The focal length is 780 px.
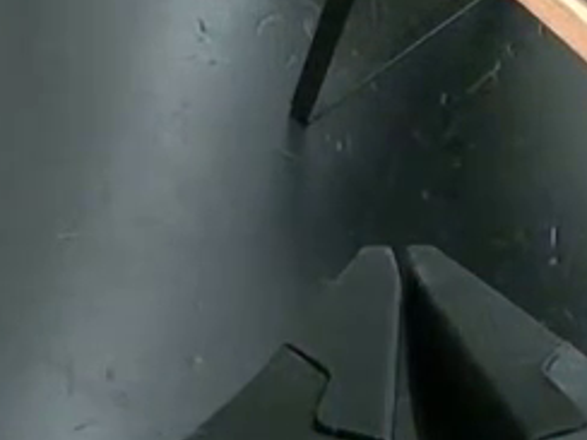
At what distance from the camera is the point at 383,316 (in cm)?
8.4

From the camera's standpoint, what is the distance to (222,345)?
31.0 centimetres

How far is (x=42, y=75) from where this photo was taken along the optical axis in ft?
1.14

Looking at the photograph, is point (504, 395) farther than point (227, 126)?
No

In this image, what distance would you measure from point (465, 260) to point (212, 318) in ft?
0.37

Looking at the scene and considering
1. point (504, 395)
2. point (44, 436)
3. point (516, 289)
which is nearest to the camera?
point (504, 395)

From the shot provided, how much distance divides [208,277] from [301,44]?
130mm

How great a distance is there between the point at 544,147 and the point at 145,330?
20.9 centimetres

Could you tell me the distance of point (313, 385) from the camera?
0.07 meters

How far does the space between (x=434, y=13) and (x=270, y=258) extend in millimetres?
169

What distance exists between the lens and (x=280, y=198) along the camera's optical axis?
34.2 centimetres

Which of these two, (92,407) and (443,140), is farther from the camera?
(443,140)

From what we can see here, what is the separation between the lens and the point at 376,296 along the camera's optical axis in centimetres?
8.9

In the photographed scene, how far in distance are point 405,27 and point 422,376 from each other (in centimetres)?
33.3

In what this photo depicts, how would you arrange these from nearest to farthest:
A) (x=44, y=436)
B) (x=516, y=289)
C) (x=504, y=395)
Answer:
(x=504, y=395) → (x=44, y=436) → (x=516, y=289)

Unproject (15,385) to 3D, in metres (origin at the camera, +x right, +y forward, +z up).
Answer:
(-0.098, 0.291, -0.058)

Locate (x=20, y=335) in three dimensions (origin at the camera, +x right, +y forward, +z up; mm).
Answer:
(-99, 299, -42)

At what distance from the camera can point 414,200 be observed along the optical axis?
0.35 meters

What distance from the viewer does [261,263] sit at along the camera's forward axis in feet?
1.08

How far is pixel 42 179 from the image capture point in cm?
32.7

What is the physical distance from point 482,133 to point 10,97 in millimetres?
216

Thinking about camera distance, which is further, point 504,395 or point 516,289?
point 516,289

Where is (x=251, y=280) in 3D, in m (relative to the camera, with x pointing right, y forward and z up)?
(-0.016, 0.324, -0.024)
